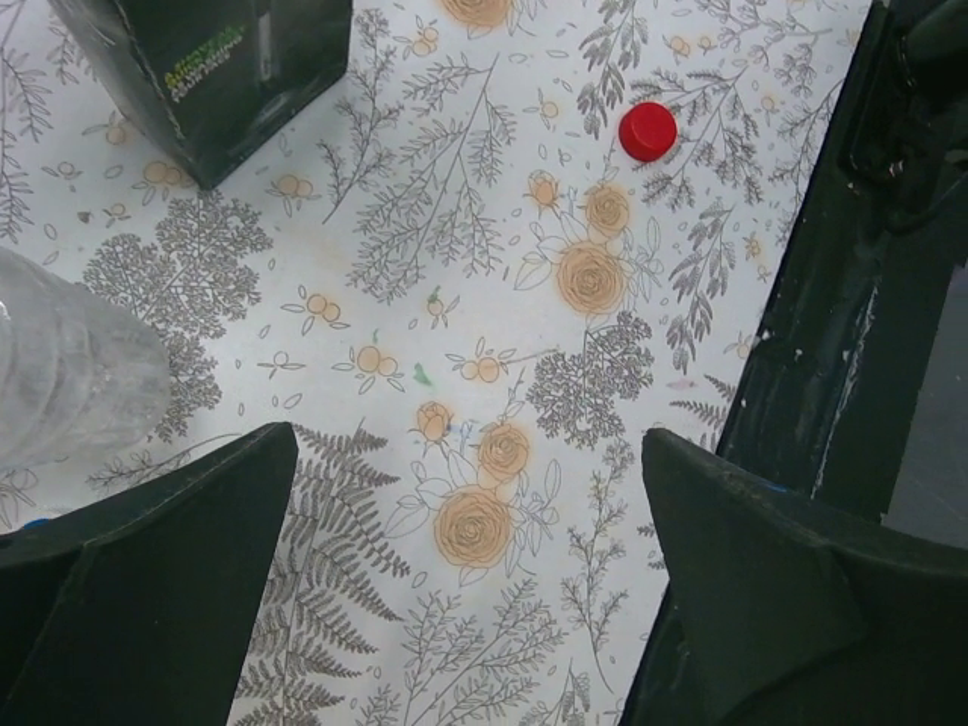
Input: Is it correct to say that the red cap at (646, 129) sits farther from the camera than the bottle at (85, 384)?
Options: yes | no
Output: yes
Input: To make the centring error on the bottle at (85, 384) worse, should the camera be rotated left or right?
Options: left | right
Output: right
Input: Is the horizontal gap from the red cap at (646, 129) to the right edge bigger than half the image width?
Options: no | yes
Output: no
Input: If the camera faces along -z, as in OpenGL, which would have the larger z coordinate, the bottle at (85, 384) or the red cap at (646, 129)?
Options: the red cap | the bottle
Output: the bottle
